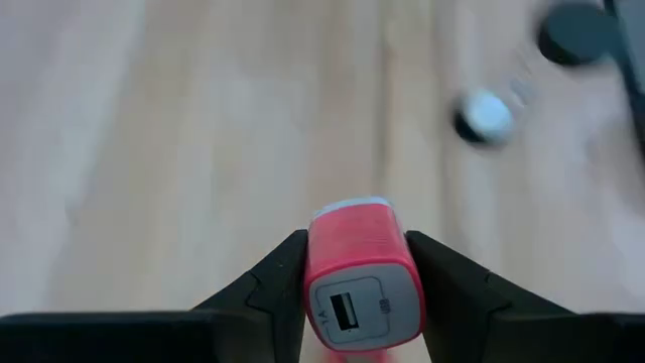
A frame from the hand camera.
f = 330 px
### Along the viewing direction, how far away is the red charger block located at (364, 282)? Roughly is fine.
77 mm

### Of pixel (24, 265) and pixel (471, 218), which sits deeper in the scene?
Pixel (471, 218)

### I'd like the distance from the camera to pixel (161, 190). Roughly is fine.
209 mm

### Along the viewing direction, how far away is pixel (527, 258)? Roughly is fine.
232 mm

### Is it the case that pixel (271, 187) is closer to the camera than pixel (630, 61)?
Yes

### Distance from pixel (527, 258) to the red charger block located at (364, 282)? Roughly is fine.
208 mm

